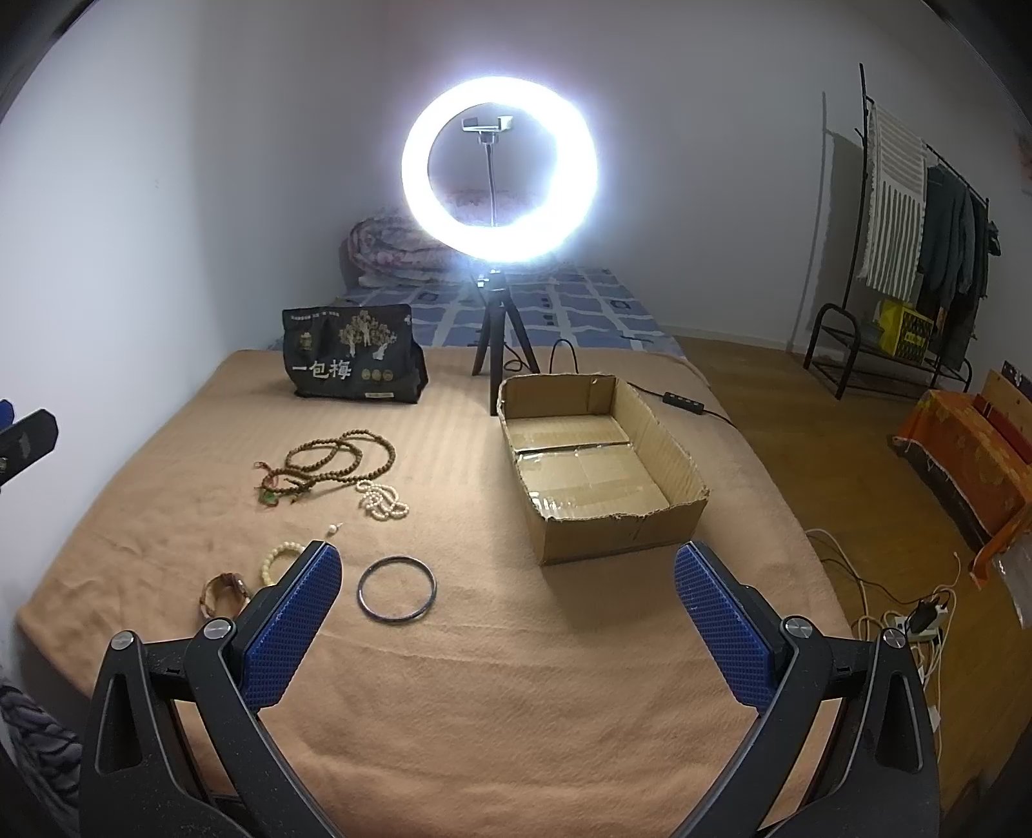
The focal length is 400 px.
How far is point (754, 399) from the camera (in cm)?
133.6
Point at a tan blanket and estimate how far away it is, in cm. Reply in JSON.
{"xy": [564, 699], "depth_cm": 24.1}
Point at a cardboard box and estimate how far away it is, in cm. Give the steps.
Location: (607, 481)
Opposite edges: (515, 473), (681, 447)
Size in the image = √((681 − 515)² + (473 − 447)²) = 168 px
Actual size ≈ 18.9 cm
Distance from the camera = focal length × actual size ÷ size in the image = 400 × 18.9 ÷ 168 = 45.0 cm
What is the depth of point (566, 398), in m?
0.547
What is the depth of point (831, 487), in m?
0.900
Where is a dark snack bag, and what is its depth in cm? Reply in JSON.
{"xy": [338, 353], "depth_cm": 57.3}
